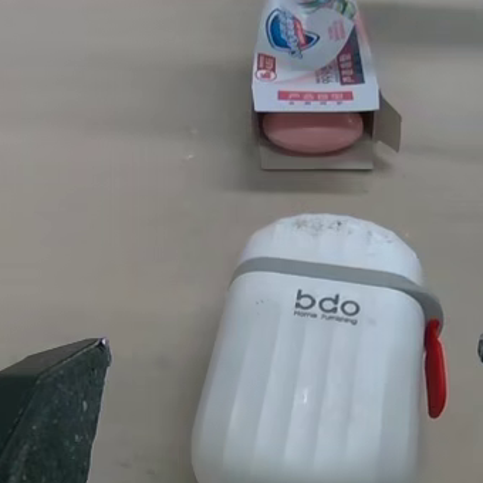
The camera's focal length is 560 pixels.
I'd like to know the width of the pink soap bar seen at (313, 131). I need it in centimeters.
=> 2.0 cm
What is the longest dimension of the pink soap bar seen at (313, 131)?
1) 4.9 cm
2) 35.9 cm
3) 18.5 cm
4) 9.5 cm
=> 1)
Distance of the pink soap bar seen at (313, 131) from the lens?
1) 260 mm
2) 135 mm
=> 1)
